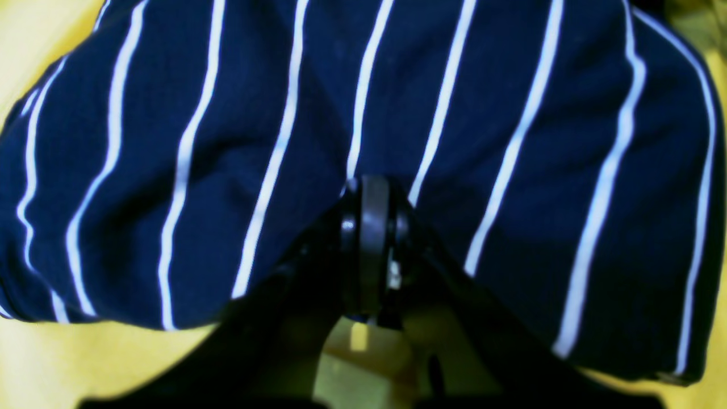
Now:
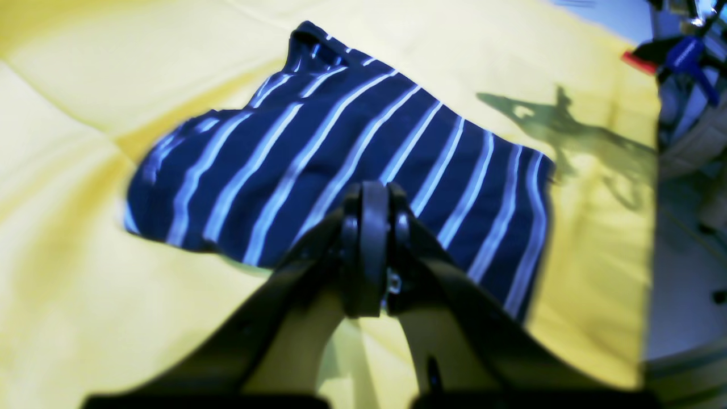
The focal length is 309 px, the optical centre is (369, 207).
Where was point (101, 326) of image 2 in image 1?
out of view
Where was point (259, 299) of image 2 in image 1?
on the gripper
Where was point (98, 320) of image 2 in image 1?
out of view
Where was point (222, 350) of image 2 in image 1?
on the gripper
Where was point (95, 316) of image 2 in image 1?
out of view
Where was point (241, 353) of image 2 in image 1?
on the gripper
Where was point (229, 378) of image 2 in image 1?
on the gripper
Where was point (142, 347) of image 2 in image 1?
out of view
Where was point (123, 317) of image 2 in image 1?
out of view
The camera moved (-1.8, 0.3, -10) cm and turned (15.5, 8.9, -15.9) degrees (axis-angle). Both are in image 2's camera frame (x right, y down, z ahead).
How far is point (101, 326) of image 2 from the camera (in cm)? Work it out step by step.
In image 1: out of view, so can't triangulate
Estimated depth ≈ 15.2 cm
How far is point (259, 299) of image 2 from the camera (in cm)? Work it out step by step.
In image 1: it moves with the camera, so can't triangulate
Estimated depth ≈ 6.4 cm
